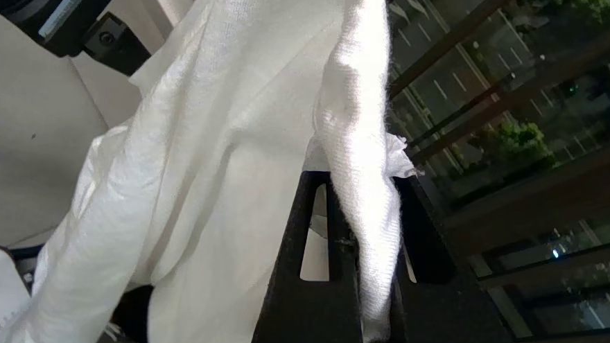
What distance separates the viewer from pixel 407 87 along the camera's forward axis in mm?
812

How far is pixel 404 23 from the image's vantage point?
78.1 centimetres

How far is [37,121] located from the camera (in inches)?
38.45

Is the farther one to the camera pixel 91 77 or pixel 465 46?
pixel 91 77

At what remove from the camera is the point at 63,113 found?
40.15 inches

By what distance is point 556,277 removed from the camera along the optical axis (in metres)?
0.709

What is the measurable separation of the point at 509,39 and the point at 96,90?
2.988ft

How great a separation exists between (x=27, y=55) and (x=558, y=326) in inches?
47.71

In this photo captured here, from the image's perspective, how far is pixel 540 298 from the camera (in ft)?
2.450

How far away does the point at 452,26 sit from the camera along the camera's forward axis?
71.3 centimetres

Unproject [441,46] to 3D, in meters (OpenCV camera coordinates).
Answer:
(0.229, -0.211, 0.739)

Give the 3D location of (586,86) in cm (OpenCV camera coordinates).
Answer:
(39.6, -12.0, 61.2)

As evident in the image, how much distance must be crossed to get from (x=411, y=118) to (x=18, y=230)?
776 millimetres

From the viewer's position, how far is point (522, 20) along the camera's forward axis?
640 millimetres

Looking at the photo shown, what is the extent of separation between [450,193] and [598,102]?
29.6cm

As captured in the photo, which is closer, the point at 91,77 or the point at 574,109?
the point at 574,109
